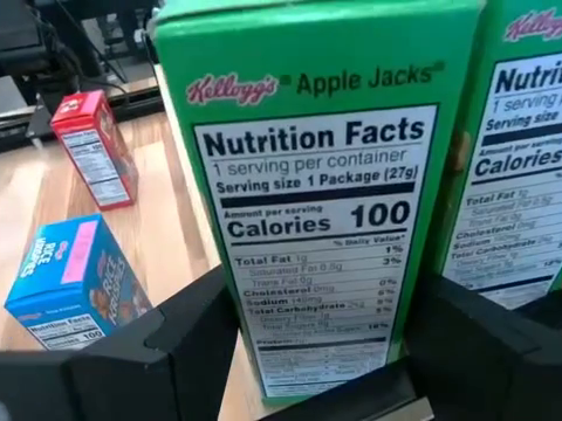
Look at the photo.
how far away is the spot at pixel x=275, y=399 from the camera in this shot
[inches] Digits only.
4.5
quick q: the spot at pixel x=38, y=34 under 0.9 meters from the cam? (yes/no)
Yes.
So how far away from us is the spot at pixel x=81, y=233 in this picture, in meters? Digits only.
0.251
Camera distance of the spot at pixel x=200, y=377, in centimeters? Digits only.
7.2
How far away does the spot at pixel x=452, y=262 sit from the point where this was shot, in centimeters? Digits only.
9.1
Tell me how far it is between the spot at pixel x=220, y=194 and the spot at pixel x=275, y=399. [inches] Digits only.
3.0
